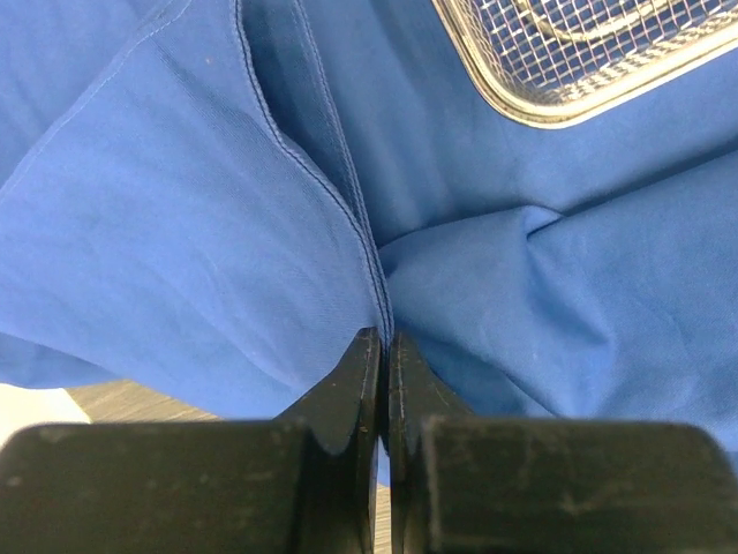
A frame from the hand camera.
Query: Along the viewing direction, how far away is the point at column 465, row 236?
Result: roughly 8.6 in
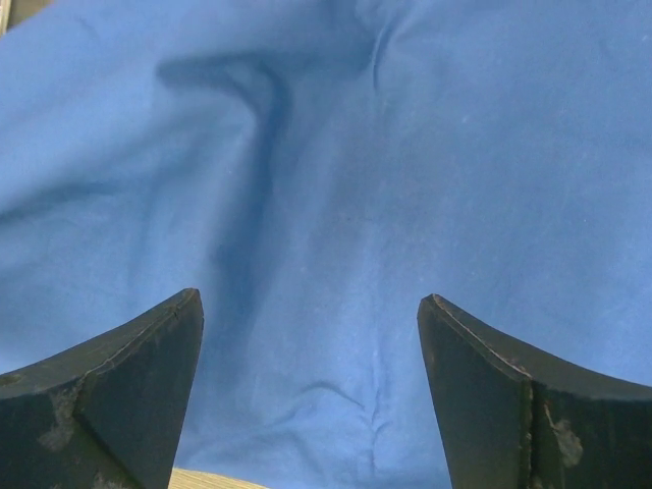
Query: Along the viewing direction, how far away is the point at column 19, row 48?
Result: roughly 12.3 in
